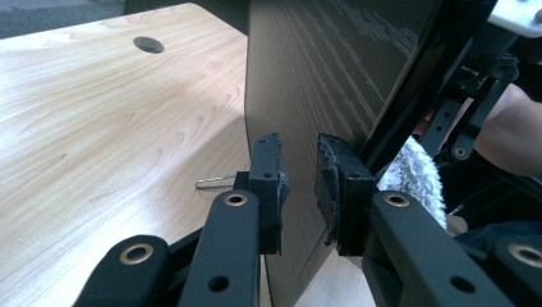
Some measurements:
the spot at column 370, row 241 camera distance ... 7.6 cm
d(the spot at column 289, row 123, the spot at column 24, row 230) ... 23.2 cm
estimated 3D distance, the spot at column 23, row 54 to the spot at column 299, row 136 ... 38.3 cm
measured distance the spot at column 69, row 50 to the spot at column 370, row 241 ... 46.5 cm
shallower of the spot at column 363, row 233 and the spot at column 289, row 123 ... the spot at column 363, row 233
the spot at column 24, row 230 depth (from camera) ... 22.5 cm
